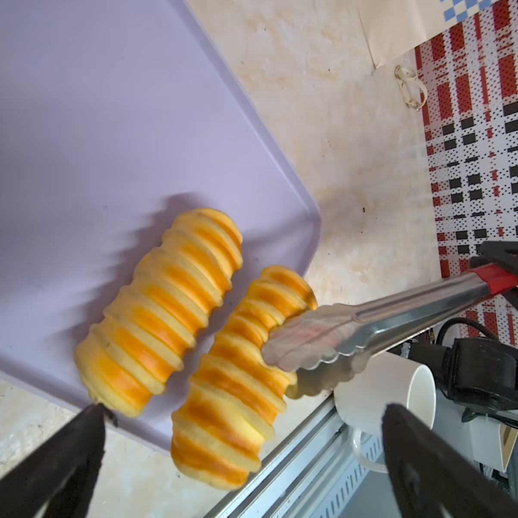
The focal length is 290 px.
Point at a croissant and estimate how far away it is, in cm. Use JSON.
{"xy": [132, 348], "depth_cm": 17.1}
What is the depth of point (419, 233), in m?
0.56
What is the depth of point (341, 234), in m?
0.39
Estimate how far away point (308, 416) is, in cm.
33.6
